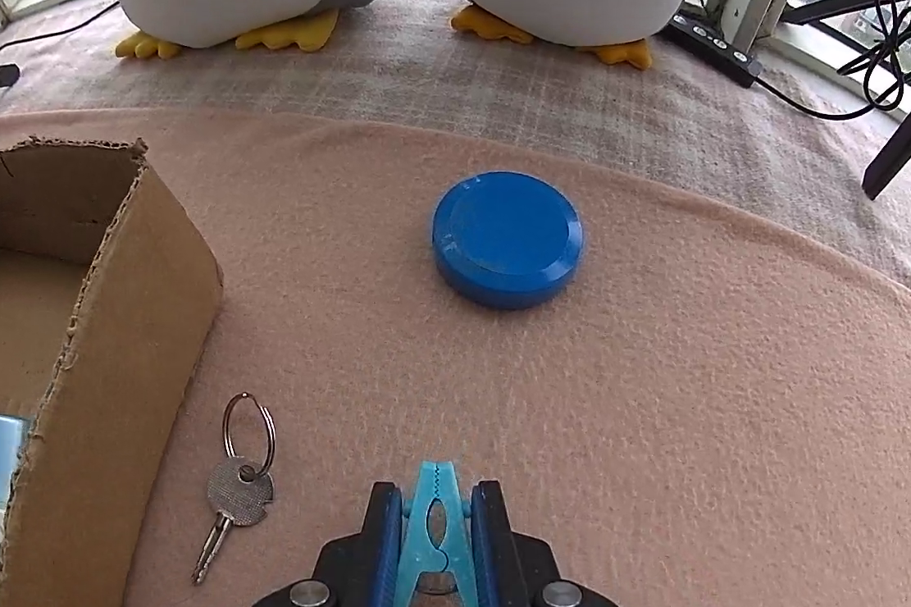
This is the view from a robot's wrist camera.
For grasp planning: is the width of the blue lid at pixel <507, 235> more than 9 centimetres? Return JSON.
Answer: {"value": false}
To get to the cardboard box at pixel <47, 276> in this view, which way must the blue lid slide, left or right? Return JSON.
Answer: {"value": "left"}
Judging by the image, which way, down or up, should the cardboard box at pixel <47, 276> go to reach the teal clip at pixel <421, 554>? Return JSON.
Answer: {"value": "down"}
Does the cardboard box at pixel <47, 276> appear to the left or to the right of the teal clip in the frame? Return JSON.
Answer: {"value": "left"}
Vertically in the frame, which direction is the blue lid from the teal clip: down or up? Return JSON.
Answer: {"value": "up"}
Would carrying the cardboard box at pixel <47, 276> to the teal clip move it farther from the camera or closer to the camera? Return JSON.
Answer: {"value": "closer"}
